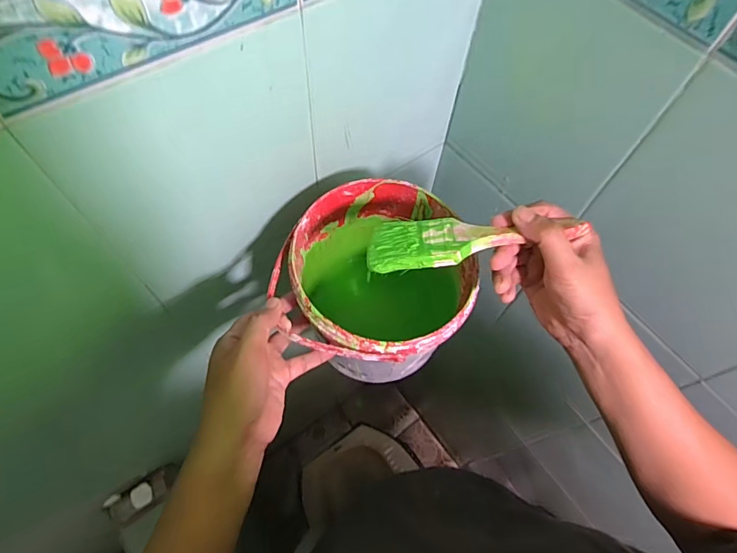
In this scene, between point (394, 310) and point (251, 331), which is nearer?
point (251, 331)

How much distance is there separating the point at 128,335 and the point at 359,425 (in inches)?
33.64

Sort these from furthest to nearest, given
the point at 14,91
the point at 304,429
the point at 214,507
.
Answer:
the point at 304,429, the point at 214,507, the point at 14,91

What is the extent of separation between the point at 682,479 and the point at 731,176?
26.0 cm

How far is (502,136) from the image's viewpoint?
53.1 centimetres

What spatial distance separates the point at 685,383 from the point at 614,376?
173mm

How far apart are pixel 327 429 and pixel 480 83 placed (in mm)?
1293

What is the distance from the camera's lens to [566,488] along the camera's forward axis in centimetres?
87.2

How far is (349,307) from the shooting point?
61.2 cm

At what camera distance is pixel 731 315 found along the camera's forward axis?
43.2cm

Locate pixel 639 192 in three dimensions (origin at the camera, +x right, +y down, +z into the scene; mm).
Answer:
(271, -84, 449)

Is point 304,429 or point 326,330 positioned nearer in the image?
point 326,330

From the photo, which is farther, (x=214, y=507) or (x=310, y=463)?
(x=310, y=463)

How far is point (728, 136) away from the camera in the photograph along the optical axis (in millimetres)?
362

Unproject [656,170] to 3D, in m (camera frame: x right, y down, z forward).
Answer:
(0.274, -0.101, 0.427)

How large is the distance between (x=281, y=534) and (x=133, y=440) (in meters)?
0.552

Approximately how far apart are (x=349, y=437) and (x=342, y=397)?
13.6 centimetres

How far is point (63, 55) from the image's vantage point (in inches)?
9.81

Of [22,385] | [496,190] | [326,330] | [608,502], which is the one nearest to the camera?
[326,330]

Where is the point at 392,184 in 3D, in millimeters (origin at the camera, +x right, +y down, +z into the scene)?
(25, -95, 463)

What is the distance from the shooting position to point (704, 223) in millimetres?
415

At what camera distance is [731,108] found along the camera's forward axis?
35.0 centimetres

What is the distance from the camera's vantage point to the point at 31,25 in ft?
0.754
